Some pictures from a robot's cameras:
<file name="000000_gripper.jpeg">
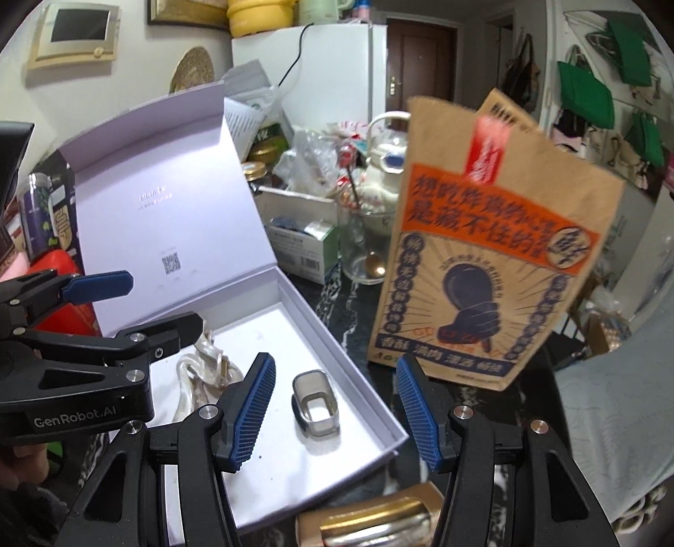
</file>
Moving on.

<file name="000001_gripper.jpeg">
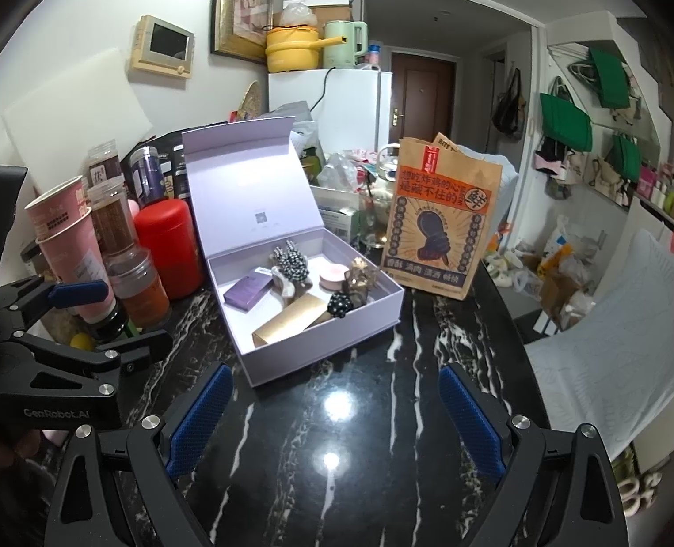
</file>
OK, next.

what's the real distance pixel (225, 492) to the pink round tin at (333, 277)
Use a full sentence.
Pixel (225, 492) and the pink round tin at (333, 277) are 0.337 meters apart.
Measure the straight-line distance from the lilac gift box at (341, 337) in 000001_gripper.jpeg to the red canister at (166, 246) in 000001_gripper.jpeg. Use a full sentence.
In the real scene, the lilac gift box at (341, 337) in 000001_gripper.jpeg and the red canister at (166, 246) in 000001_gripper.jpeg are separated by 0.295 meters, point to point.
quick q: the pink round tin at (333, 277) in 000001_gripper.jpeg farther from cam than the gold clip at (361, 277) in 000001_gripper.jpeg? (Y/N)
Y
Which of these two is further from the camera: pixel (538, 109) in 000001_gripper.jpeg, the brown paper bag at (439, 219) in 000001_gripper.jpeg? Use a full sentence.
Between pixel (538, 109) in 000001_gripper.jpeg and the brown paper bag at (439, 219) in 000001_gripper.jpeg, the more distant from the lens is pixel (538, 109) in 000001_gripper.jpeg.
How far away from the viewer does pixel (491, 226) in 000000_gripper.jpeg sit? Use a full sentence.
In camera coordinates, pixel (491, 226) in 000000_gripper.jpeg has a depth of 0.146 meters.
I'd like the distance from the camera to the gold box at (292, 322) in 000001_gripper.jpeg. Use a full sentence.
The picture puts the gold box at (292, 322) in 000001_gripper.jpeg at a depth of 0.322 meters.
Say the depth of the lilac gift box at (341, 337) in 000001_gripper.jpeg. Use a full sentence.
The camera sees the lilac gift box at (341, 337) in 000001_gripper.jpeg at a depth of 0.328 meters.
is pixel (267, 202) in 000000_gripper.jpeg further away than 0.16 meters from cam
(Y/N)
Y
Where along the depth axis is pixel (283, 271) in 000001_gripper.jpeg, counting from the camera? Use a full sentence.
Along the camera's viewing axis, pixel (283, 271) in 000001_gripper.jpeg is 0.401 meters out.
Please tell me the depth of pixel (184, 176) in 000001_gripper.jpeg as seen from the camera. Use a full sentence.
The camera is separated from pixel (184, 176) in 000001_gripper.jpeg by 0.446 meters.
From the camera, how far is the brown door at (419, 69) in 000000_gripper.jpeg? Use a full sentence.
Looking through the camera, the brown door at (419, 69) in 000000_gripper.jpeg is about 2.670 meters away.
